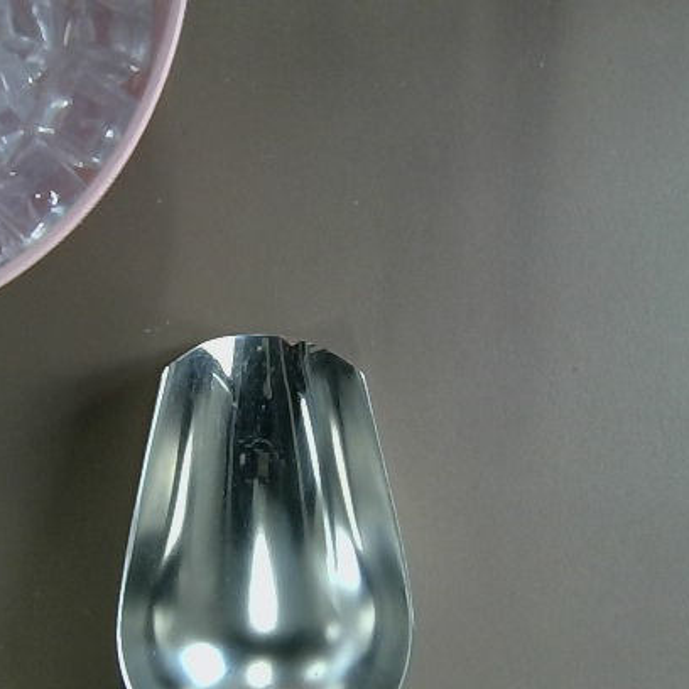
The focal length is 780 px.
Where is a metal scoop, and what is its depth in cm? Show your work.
Location: (264, 625)
Endpoints: (124, 573), (406, 573)
Size in pixels = 406 − 124 = 282 px
Real size ≈ 9.5 cm
Distance from the camera = focal length × real size / size in pixels = 780 × 9.5 / 282 = 26.3 cm
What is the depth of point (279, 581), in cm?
27.1
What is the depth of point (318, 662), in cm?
27.3
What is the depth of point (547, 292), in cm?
29.1
